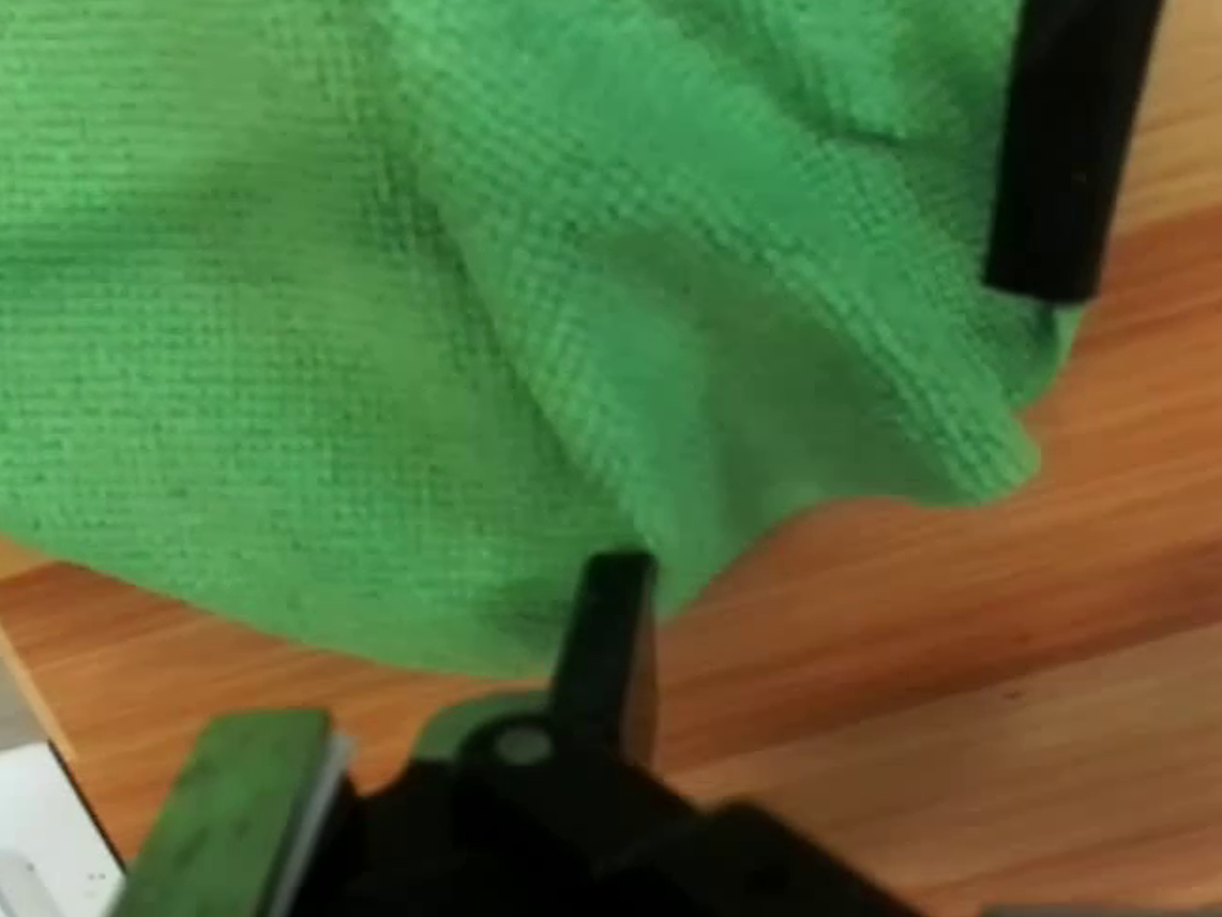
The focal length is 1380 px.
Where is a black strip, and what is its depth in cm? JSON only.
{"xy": [1081, 102], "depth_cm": 15.1}
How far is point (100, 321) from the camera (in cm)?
16.7
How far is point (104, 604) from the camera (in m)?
0.21
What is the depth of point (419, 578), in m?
0.18
